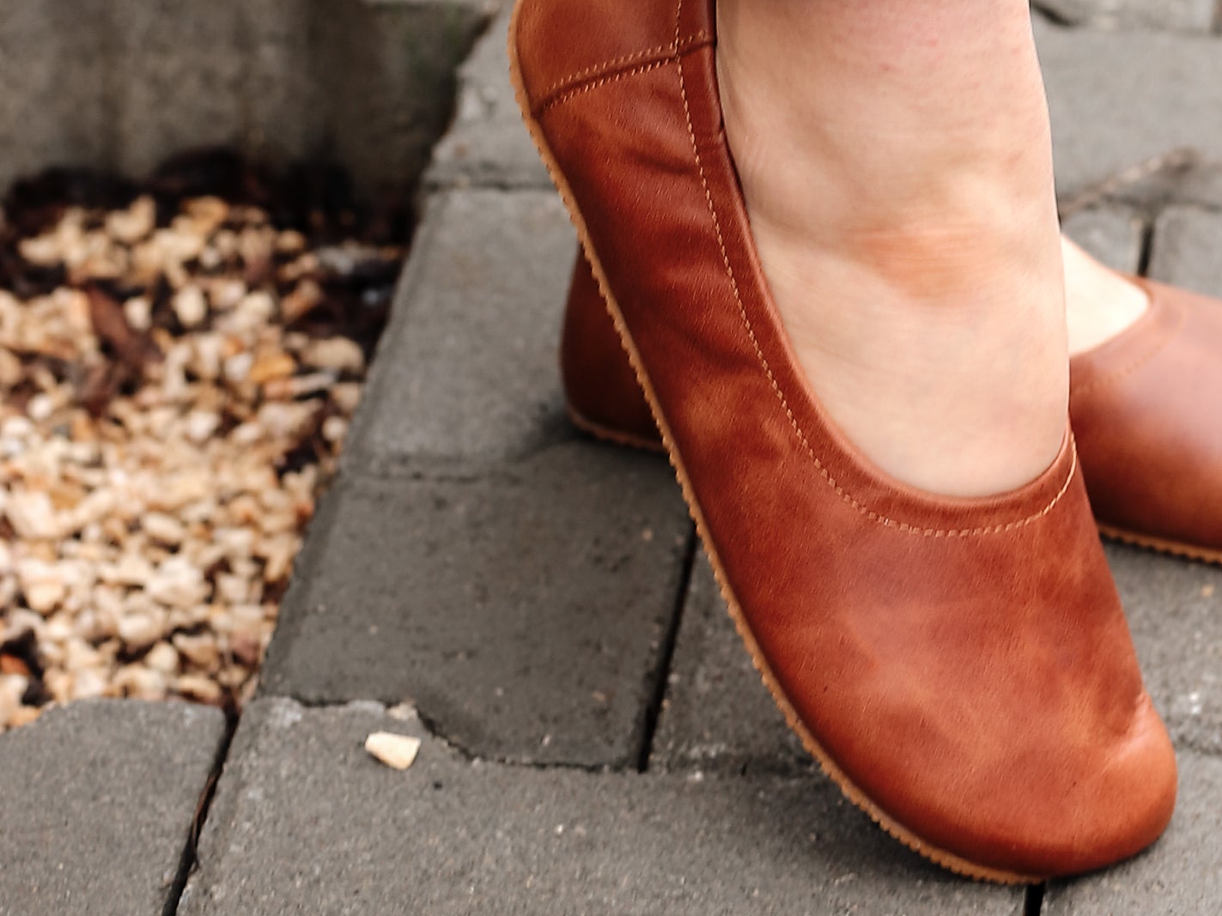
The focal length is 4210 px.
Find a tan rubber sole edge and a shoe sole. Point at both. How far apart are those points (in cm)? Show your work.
Tan rubber sole edge: at (706, 530), depth: about 97.4 cm
Shoe sole: at (1164, 546), depth: about 105.8 cm
Offset across the image: about 11.1 cm
Depth offset = 105.8 - 97.4 = 8.4 cm
Straight-line distance = sqrt(offset across the image^2 + depth offset^2) = sqrt(11.1^2 + 8.4^2) = 13.9 cm
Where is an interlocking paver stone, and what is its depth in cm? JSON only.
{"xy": [576, 913], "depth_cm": 97.2}
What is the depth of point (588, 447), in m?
1.10
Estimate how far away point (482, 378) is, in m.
1.11
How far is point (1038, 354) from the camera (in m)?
0.97
